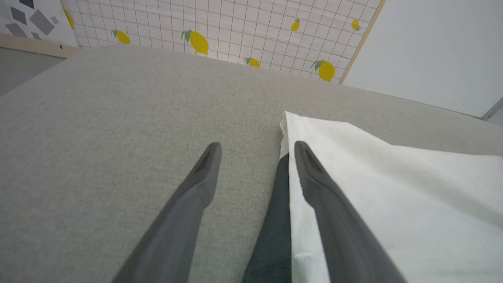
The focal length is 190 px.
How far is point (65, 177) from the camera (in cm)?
16.3
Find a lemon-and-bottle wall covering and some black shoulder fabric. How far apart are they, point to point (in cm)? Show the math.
Lemon-and-bottle wall covering: pixel (292, 36), depth ≈ 81.7 cm
Black shoulder fabric: pixel (269, 264), depth ≈ 13.9 cm
Difference across the image ≈ 53.9 cm
Depth difference = 81.7 − 13.9 = 67.8 cm
Straight-line distance = √(difference across the image² + depth difference²) = √(53.9² + 67.8²) = 86.6 cm
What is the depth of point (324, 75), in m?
0.92
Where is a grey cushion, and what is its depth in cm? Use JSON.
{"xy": [112, 121], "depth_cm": 22.1}
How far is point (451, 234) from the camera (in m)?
0.17
